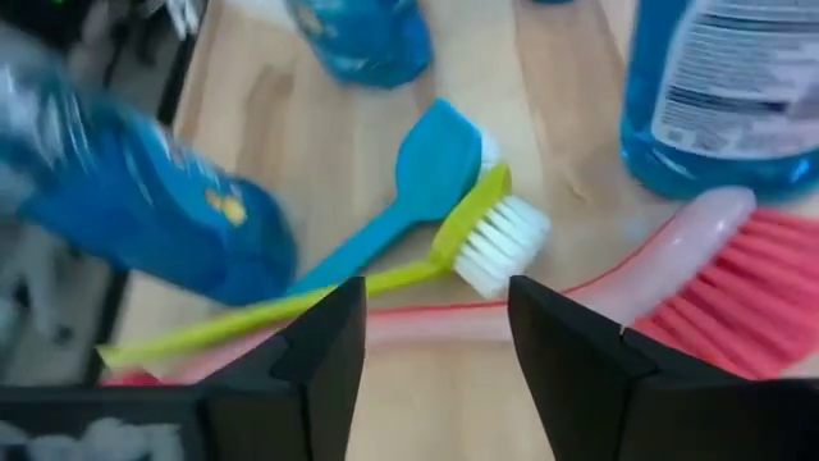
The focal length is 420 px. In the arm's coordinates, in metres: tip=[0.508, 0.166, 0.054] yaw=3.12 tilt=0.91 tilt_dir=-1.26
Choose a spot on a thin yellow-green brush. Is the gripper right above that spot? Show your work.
Thin yellow-green brush: at (480, 237)
Spot straight below the gripper: (495, 346)
Error right in the image ~ 0.004 m
Error up in the image ~ 0.029 m
Image right, in the arm's axes = (cos(yaw), sin(yaw)) = (cos(3.12), sin(3.12)) = (-1.000, 0.022)
Image up, in the arm's axes = (-sin(yaw), cos(yaw)) = (-0.022, -1.000)
Move = error right * image right + error up * image up = 0.004 * (-1.000, 0.022) + 0.029 * (-0.022, -1.000) = (-0.005, -0.029) m
Goal = tip + move = (0.508, 0.166) + (-0.005, -0.029) = (0.503, 0.137) m
Length of the move = sqrt((-0.005)**2 + (-0.029)**2) = 0.029 m
Lined up (within 0.02 m)? 0.029 >= 0.02, so no
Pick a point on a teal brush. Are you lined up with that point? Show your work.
Teal brush: at (416, 181)
Spot straight below the gripper: (495, 346)
Error right in the image ~ -0.022 m
Error up in the image ~ 0.065 m
Image right, in the arm's axes = (cos(yaw), sin(yaw)) = (cos(3.12), sin(3.12)) = (-1.000, 0.022)
Image up, in the arm's axes = (-sin(yaw), cos(yaw)) = (-0.022, -1.000)
Move = error right * image right + error up * image up = -0.022 * (-1.000, 0.022) + 0.065 * (-0.022, -1.000) = (0.021, -0.065) m
Goal = tip + move = (0.508, 0.166) + (0.021, -0.065) = (0.529, 0.101) m
Length of the move = sqrt(0.021**2 + (-0.065)**2) = 0.068 m
Lined up (within 0.02 m)? 0.068 >= 0.02, so no
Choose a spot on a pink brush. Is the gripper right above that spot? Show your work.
Pink brush: at (717, 274)
Spot straight below the gripper: (495, 346)
Error right in the image ~ 0.073 m
Error up in the image ~ 0.014 m
Image right, in the arm's axes = (cos(yaw), sin(yaw)) = (cos(3.12), sin(3.12)) = (-1.000, 0.022)
Image up, in the arm's axes = (-sin(yaw), cos(yaw)) = (-0.022, -1.000)
Move = error right * image right + error up * image up = 0.073 * (-1.000, 0.022) + 0.014 * (-0.022, -1.000) = (-0.073, -0.012) m
Goal = tip + move = (0.508, 0.166) + (-0.073, -0.012) = (0.435, 0.154) m
Length of the move = sqrt((-0.073)**2 + (-0.012)**2) = 0.074 m
Lined up (within 0.02 m)? 0.074 >= 0.02, so no
